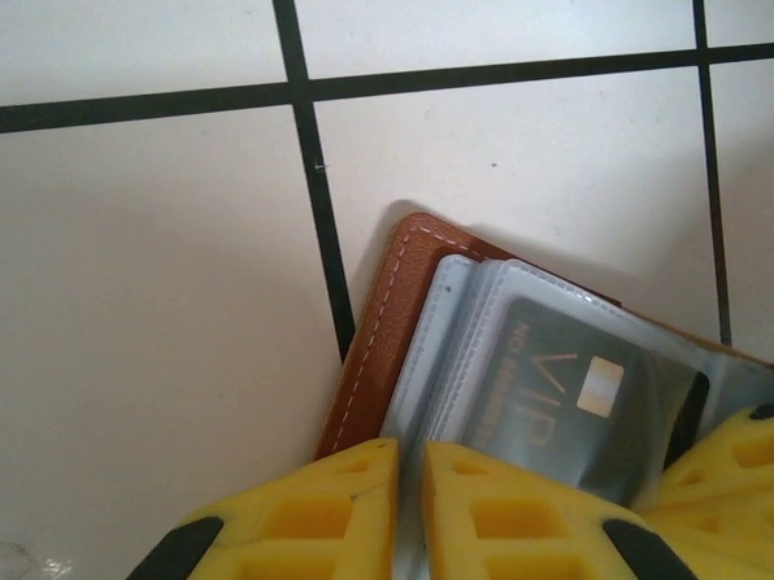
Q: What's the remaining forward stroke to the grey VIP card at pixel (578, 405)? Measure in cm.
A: 1.1 cm
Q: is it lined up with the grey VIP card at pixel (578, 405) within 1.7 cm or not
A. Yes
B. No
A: B
